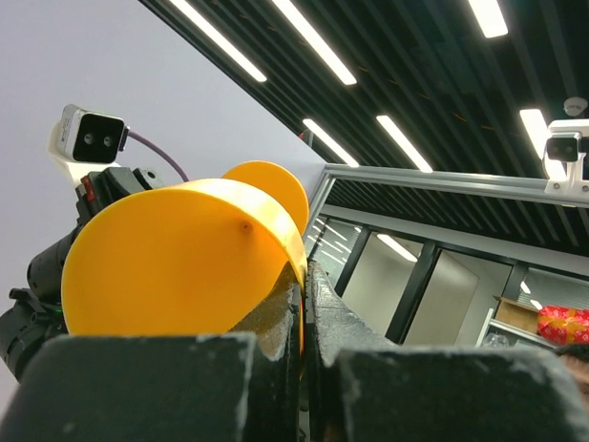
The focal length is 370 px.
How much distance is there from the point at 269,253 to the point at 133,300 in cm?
6.0

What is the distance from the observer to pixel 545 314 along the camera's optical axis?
3.050m

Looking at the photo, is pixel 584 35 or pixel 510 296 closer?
pixel 584 35

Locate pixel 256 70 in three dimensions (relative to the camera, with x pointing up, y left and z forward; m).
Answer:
(1.234, 0.312, 3.047)

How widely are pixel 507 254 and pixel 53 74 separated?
3939 millimetres

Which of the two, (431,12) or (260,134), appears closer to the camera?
(260,134)

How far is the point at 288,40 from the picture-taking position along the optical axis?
2.481 m

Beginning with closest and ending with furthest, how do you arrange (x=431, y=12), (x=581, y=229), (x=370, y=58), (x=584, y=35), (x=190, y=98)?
1. (x=190, y=98)
2. (x=584, y=35)
3. (x=431, y=12)
4. (x=370, y=58)
5. (x=581, y=229)

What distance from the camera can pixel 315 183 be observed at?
39.93 inches

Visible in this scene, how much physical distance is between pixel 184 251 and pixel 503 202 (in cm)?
343.7

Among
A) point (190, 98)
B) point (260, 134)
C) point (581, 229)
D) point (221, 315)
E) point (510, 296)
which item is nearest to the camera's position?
point (221, 315)

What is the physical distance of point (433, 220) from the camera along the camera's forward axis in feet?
13.390

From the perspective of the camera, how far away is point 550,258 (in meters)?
3.355

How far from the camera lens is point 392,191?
3.963 meters

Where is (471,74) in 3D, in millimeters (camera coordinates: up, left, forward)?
(785, -949, 1967)

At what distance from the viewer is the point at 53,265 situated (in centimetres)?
31.4

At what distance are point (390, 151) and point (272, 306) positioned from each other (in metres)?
3.255

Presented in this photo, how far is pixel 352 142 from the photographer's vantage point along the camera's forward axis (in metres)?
3.394

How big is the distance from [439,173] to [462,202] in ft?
9.744

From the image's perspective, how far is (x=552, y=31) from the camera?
4.838 ft

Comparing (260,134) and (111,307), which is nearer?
(111,307)

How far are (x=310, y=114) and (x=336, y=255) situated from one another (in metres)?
2.017

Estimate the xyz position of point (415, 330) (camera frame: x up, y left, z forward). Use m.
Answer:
(-1.201, -1.327, 4.040)
